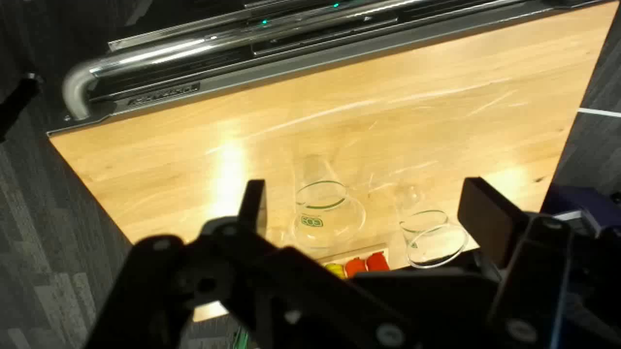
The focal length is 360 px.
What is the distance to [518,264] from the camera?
3.49 inches

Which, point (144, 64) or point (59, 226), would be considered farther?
point (59, 226)

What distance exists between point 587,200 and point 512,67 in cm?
188.5

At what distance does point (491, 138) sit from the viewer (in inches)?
20.43

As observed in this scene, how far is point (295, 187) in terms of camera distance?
1.716ft

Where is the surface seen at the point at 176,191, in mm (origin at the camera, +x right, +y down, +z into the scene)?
(-189, 21, 496)

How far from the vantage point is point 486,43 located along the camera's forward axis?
1.407ft

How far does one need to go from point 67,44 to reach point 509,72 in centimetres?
124.5

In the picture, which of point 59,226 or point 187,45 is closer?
point 187,45

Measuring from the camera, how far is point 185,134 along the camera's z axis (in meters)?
0.444

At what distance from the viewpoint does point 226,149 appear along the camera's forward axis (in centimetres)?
46.6

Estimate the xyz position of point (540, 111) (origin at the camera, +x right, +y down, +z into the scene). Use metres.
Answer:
(0.322, -0.092, 0.503)

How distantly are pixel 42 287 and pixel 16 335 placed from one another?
512 mm

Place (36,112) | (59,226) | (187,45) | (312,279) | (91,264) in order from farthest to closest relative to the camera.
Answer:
1. (91,264)
2. (59,226)
3. (36,112)
4. (187,45)
5. (312,279)

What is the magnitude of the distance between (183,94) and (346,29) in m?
0.212

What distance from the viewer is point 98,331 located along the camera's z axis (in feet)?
0.243

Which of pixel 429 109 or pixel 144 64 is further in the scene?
pixel 429 109

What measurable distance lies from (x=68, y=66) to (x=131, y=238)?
36.32 inches

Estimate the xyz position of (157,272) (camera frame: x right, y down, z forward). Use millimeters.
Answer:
(-39, 25, 91)

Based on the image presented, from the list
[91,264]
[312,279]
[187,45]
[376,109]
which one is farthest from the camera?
[91,264]

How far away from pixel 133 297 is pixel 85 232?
183.1cm

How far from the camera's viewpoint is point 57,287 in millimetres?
1819

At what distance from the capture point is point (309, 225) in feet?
1.888
